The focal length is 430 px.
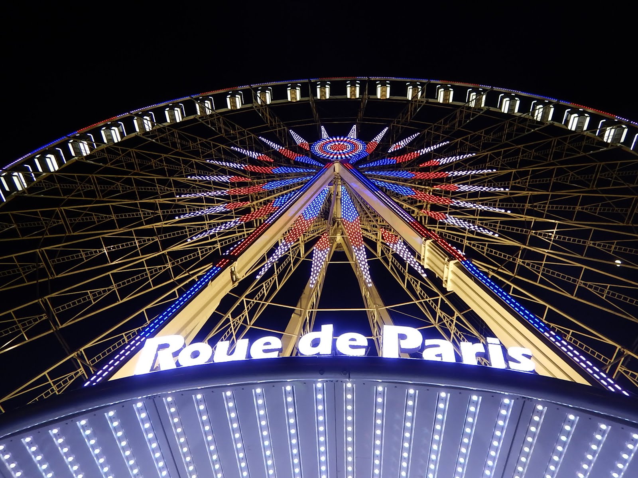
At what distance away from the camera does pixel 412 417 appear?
17.9ft

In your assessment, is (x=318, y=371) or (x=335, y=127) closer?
(x=318, y=371)

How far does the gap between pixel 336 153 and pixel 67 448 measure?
12.1m

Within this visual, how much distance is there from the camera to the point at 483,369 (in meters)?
5.06

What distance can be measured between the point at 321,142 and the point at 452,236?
604 centimetres

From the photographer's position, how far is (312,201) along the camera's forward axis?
1252 cm

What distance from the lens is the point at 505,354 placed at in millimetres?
6059

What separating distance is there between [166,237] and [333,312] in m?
21.3

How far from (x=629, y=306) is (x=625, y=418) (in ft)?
73.3

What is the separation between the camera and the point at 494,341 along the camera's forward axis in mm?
6789

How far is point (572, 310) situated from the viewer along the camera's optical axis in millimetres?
25781

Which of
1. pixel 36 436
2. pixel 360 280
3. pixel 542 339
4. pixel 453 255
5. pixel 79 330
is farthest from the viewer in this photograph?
pixel 79 330

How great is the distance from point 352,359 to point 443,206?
10307mm

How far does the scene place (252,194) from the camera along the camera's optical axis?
14.2 meters

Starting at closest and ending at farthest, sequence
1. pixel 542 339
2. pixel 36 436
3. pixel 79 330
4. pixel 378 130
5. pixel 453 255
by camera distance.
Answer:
pixel 36 436 → pixel 542 339 → pixel 453 255 → pixel 79 330 → pixel 378 130

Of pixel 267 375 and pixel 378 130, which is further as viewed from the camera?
pixel 378 130

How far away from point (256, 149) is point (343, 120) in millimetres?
5832

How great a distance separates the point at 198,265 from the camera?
23391 mm

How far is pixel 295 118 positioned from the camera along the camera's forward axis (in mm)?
17938

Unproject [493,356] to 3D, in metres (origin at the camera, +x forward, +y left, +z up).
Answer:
(5.92, -2.40, -1.62)

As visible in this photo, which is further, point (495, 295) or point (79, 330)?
point (79, 330)

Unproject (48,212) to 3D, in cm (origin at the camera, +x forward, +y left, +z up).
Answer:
(2106, 1323, 130)

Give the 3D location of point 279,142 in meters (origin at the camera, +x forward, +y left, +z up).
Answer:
(18.28, 1.67, 4.13)
